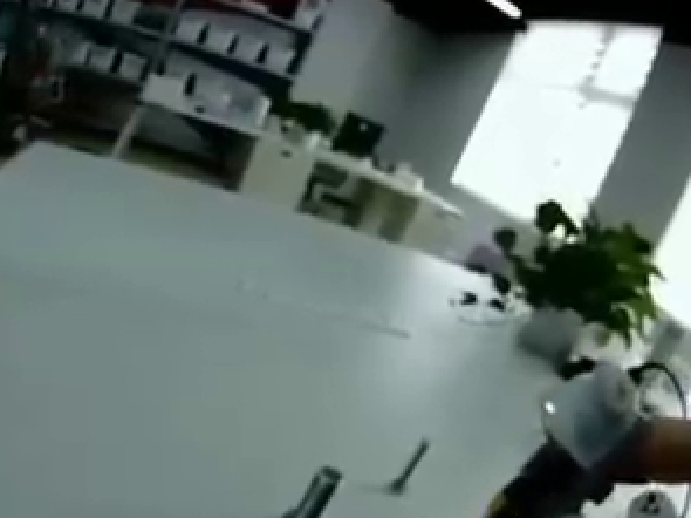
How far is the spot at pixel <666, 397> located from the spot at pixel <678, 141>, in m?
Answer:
2.176 m.
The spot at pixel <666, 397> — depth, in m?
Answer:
1.216 m.
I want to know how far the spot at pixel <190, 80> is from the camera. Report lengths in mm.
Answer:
5359 mm.
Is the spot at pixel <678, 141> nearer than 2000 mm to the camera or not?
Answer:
No.
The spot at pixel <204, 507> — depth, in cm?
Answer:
32.2 cm.
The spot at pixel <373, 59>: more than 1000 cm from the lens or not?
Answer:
No.
